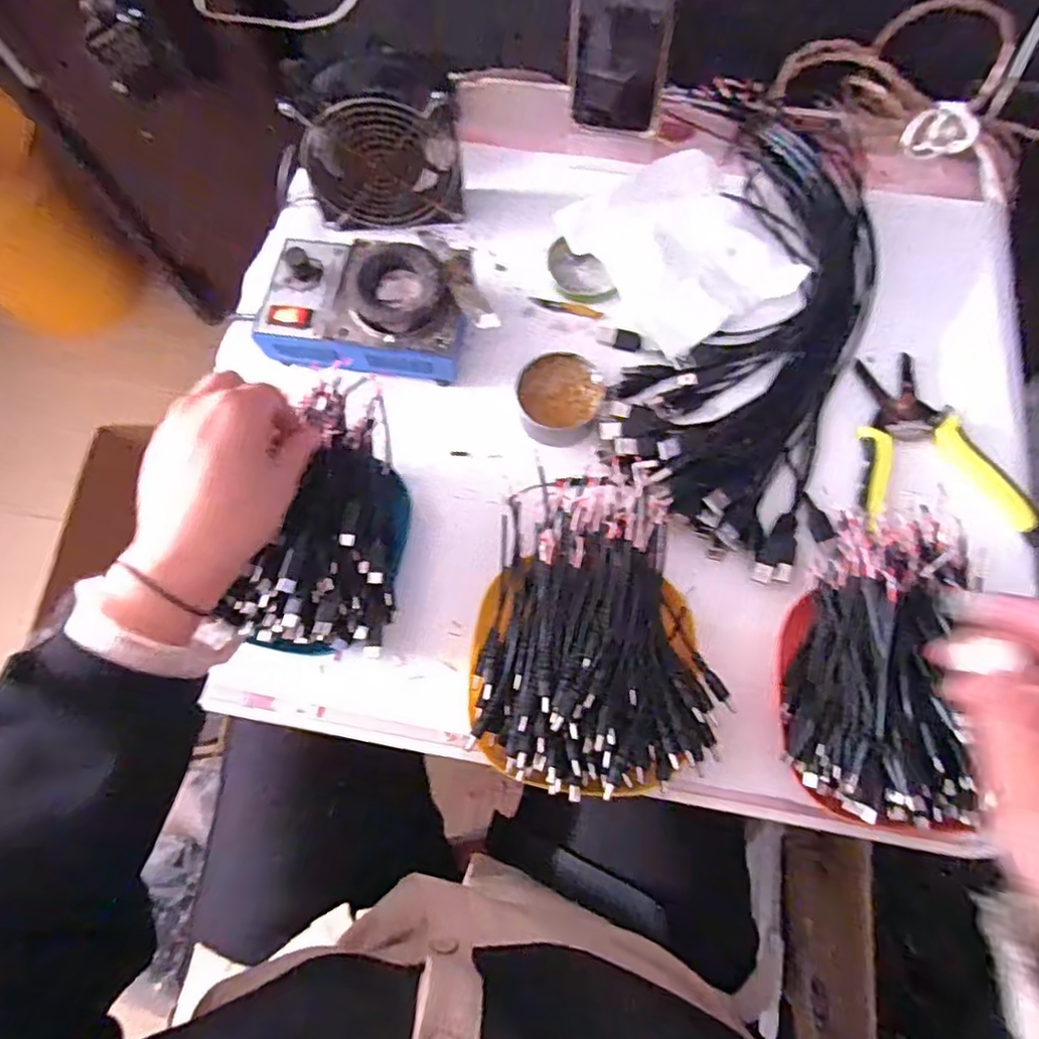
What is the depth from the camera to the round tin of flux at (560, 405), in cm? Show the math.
Edge pixels: (560, 352), (560, 447)
True size parallel to the image plane ≈ 6.9 cm
Apparent size = 447 − 352 = 95 px
Focal length ≈ 640 px
Distance = focal length × true size / apparent size = 640 × 6.9 / 95 = 46.5 cm
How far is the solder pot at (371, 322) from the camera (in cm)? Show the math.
Edge pixels: (256, 313), (463, 338)
True size parallel to the image plane ≈ 15.7 cm
Apparent size = √((463 − 256)² + (338 − 313)²) = 209 px
Distance = focal length × true size / apparent size = 640 × 15.7 / 209 = 48.1 cm
